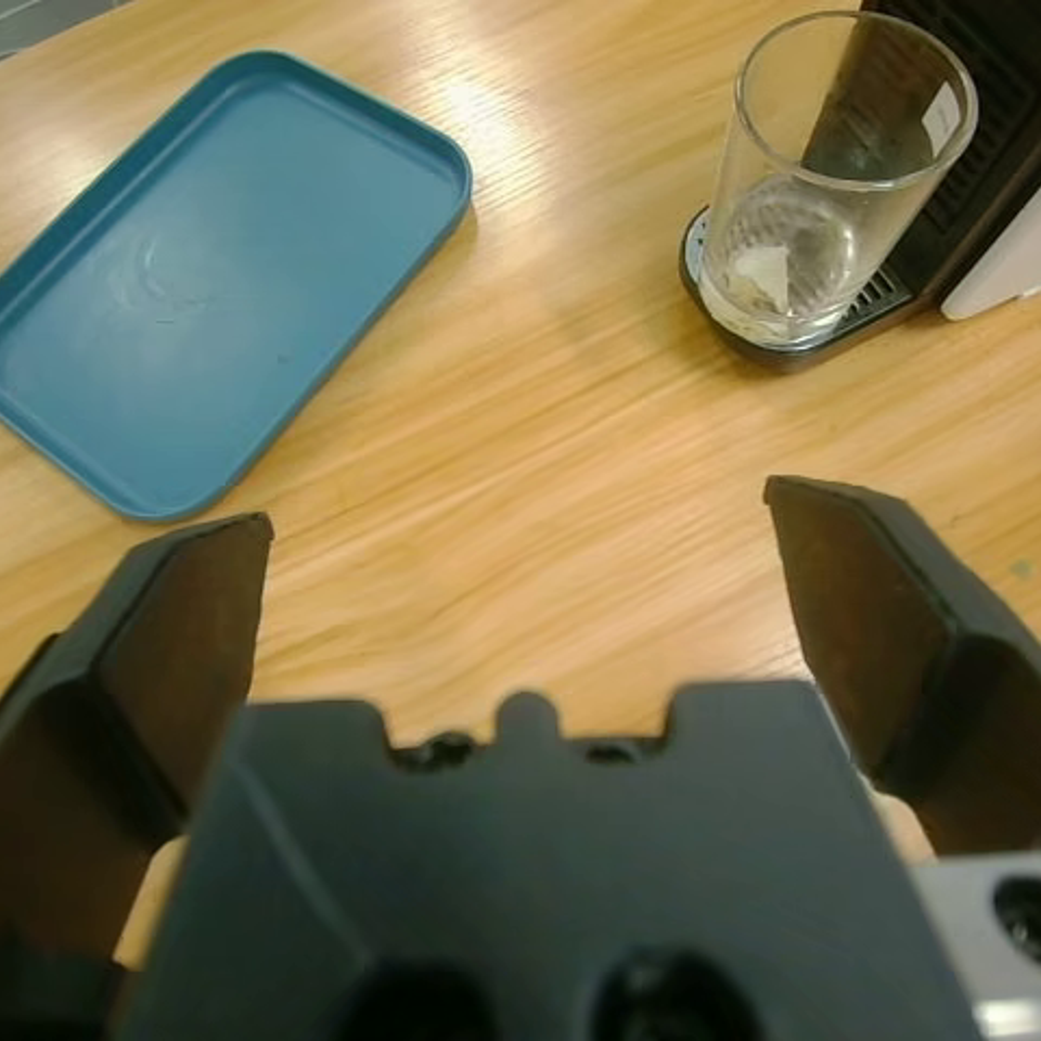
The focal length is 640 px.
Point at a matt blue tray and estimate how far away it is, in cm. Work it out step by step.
Position in the image: (172, 319)
Edge pixels: (48, 456), (366, 95)
Span in the image = √((366 - 48)² + (456 - 95)²) = 481 px
Actual span ≈ 23.9 cm
Depth = focal length · actual span / span in the image = 640 · 23.9 / 481 = 31.8 cm
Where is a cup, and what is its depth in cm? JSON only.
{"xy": [853, 120], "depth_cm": 23.1}
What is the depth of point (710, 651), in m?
0.260
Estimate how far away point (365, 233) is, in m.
0.319
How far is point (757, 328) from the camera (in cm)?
26.3
